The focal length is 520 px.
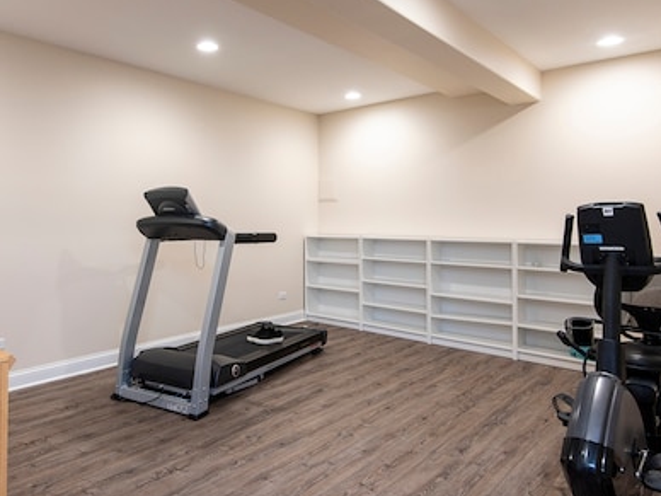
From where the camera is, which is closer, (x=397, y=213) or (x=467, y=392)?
(x=467, y=392)

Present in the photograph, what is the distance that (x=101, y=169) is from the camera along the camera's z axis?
4.19m

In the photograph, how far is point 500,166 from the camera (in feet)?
17.5

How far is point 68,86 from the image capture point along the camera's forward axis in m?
3.91

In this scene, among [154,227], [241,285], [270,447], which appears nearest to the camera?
[270,447]

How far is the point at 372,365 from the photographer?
15.4 feet

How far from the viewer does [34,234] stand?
12.3 ft

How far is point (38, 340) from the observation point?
3.81m

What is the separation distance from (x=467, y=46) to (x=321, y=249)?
3.45 metres

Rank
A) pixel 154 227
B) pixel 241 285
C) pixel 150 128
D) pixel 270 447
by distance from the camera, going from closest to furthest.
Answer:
pixel 270 447 → pixel 154 227 → pixel 150 128 → pixel 241 285

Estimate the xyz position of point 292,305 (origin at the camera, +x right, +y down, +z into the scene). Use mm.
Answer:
(-482, 686, 6314)

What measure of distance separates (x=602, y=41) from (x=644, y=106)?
738 millimetres

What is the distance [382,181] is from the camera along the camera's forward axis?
6132mm

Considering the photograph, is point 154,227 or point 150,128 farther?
point 150,128

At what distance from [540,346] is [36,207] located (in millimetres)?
4523

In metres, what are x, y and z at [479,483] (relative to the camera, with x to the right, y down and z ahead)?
(0.71, 1.14, 2.73)

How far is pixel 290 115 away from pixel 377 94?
113 centimetres

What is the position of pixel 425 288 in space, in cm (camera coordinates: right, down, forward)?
(97, 42, 570)

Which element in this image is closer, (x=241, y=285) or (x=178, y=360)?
(x=178, y=360)

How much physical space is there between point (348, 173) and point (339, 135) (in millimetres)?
496

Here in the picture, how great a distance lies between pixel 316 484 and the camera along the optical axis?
2626 millimetres

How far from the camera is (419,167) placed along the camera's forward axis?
5.85 metres

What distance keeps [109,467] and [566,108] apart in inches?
183
